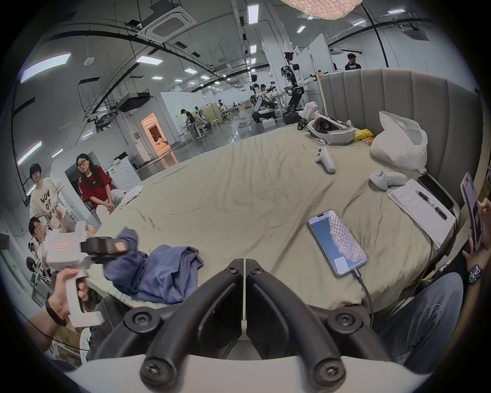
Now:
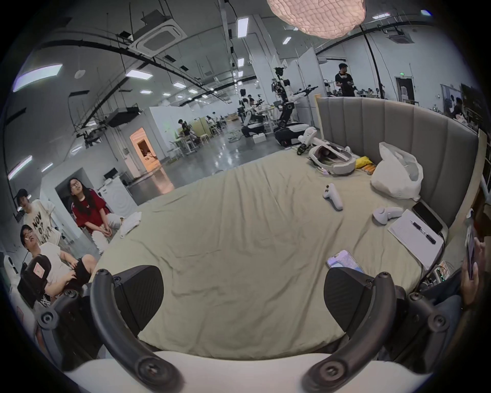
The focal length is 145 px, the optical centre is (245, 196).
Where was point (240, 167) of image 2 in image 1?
[239, 141]
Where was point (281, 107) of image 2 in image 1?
[290, 91]
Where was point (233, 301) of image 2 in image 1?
[198, 255]
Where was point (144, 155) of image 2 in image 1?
[155, 140]
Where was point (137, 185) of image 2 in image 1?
[147, 168]
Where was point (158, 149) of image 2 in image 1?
[169, 133]
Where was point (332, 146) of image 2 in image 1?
[332, 118]
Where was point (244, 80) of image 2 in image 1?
[257, 67]
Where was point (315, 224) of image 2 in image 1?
[301, 184]
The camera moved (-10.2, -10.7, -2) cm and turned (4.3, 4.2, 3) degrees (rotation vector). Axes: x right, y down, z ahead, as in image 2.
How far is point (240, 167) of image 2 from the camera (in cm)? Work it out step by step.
Same point in image 1: (239, 141)
Lens distortion: small
Without the rotation = (239, 141) rotated by (-4.3, -4.2, -3) degrees = (226, 153)
Shift in x = 226 − 240 = -14 px
Pixels from centre = 226 − 245 = -19 px
Depth = (focal length × move right − pixels from centre × move ahead) / shift = (145 × (-10.2) − (-19) × (-2)) / (-14) = (-1479 − 38) / (-14) = -1517 / (-14) = 108.4 cm
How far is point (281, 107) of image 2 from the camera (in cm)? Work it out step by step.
Same point in image 1: (290, 91)
Lens distortion: too large to triangulate
Estimated depth ≈ 233.3 cm
